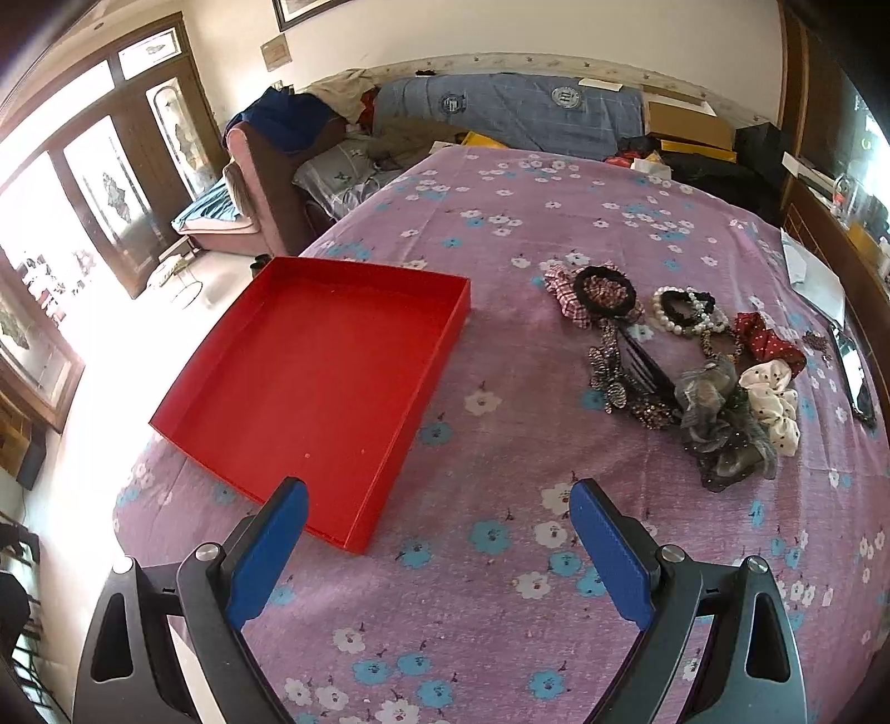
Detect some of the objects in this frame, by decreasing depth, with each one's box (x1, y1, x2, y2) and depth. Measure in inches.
black hair tie: [660, 290, 716, 330]; 11.1 in
red tray: [150, 257, 470, 552]; 11.1 in
pearl bracelet: [652, 286, 729, 336]; 10.1 in
black hair tie: [573, 266, 637, 318]; 9.9 in
gray organza scrunchie: [675, 355, 777, 492]; 6.8 in

